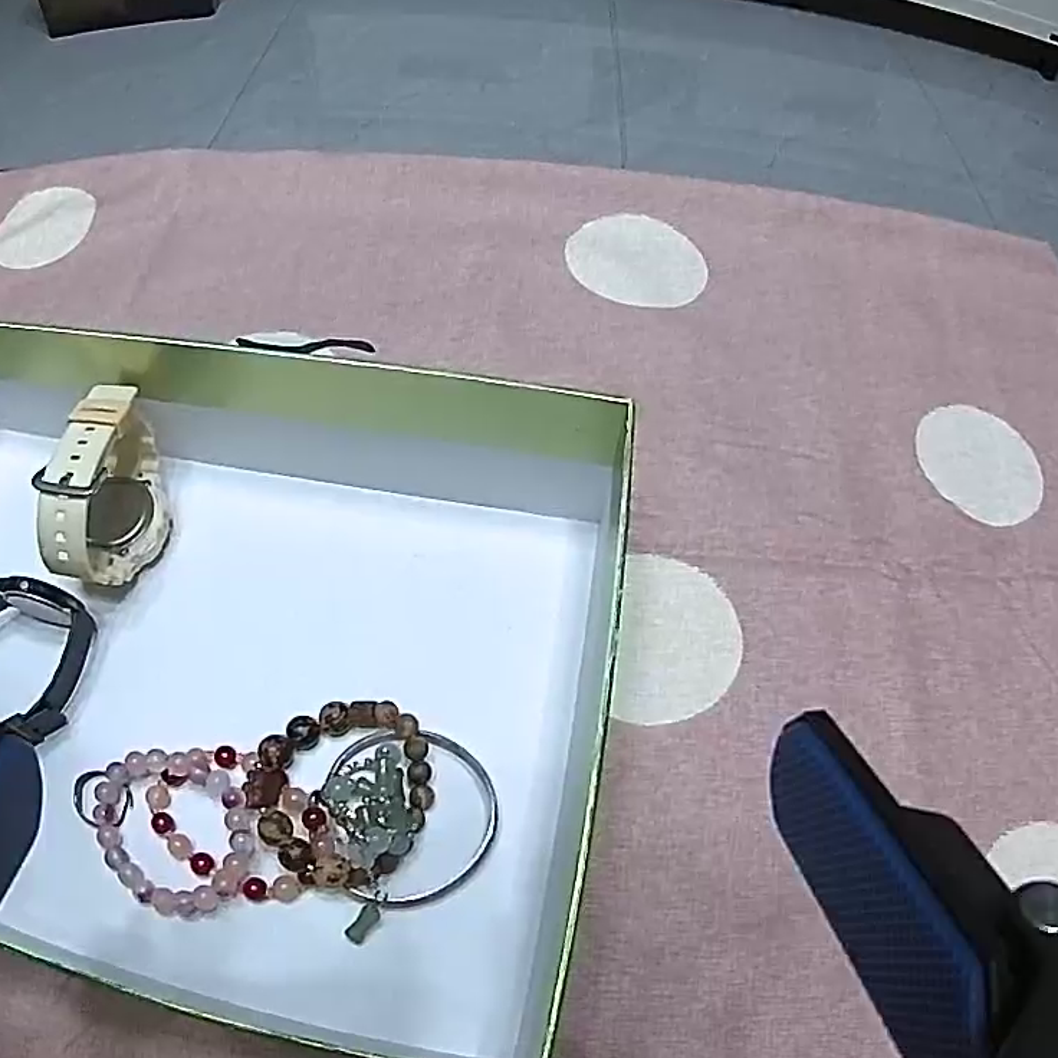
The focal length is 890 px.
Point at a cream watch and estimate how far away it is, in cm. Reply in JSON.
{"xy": [117, 535], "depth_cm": 31.9}
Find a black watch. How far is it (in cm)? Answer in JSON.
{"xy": [36, 601], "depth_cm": 29.5}
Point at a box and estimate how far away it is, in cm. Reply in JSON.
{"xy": [380, 529], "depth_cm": 33.8}
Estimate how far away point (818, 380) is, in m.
0.38
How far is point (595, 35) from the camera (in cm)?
144.4
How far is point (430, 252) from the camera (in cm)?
43.3
